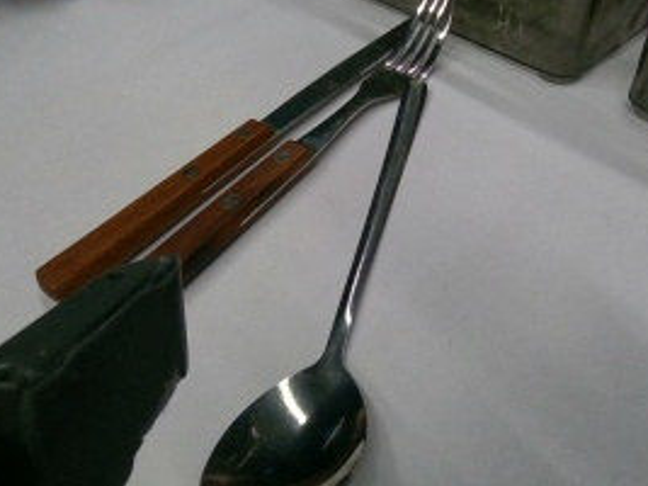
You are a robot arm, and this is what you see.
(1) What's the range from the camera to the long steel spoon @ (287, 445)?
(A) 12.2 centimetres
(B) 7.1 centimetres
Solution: A
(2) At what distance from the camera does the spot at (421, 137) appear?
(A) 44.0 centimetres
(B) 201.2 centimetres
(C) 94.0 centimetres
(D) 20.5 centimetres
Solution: D
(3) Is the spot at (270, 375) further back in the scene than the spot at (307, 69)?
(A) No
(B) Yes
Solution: A
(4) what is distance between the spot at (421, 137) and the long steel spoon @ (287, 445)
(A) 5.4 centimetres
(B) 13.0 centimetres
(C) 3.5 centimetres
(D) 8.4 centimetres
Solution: B
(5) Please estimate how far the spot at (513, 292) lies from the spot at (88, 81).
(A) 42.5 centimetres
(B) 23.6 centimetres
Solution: B
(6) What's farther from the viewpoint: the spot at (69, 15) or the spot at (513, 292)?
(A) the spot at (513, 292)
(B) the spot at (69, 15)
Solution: B
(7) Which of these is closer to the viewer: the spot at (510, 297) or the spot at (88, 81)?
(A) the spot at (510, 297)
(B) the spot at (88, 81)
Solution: A
